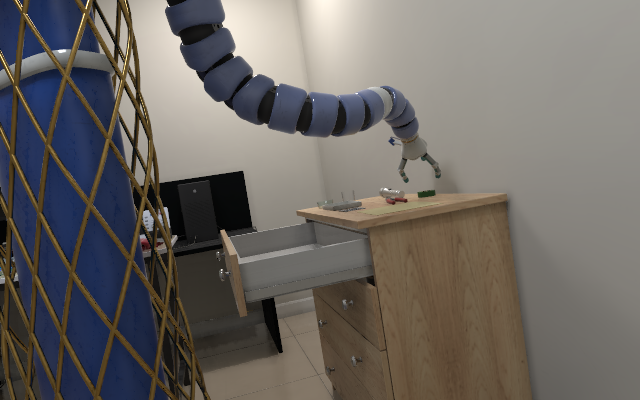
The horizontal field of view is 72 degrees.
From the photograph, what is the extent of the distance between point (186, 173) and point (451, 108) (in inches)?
77.53

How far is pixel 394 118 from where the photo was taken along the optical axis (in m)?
1.29

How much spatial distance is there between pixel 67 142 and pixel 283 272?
575 millimetres

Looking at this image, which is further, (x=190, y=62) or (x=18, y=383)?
(x=18, y=383)

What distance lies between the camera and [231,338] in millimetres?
2818

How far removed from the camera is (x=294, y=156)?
3.09 m

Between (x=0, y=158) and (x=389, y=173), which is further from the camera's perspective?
(x=389, y=173)

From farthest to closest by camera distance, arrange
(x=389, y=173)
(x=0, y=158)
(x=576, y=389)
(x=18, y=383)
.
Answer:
1. (x=18, y=383)
2. (x=389, y=173)
3. (x=576, y=389)
4. (x=0, y=158)

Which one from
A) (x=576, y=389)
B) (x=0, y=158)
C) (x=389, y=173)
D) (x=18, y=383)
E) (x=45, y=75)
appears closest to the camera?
(x=45, y=75)

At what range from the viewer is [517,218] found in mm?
1224

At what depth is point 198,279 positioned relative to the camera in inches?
115.69

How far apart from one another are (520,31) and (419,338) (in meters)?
0.83

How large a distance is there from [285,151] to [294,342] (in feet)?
4.17

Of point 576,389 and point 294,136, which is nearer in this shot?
point 576,389

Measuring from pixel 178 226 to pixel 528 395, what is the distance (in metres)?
2.24

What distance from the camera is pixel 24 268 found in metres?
0.87

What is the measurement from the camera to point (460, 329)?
1222 mm

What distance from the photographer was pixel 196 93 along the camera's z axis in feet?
9.59

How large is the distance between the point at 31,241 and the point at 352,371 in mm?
1038

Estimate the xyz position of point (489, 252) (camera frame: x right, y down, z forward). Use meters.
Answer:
(0.476, 0.147, 1.242)

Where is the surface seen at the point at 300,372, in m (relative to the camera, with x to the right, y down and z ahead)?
(-0.095, 0.843, 2.162)

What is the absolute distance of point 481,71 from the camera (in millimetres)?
1269

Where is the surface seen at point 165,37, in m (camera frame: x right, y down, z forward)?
(-1.003, -1.055, 2.871)
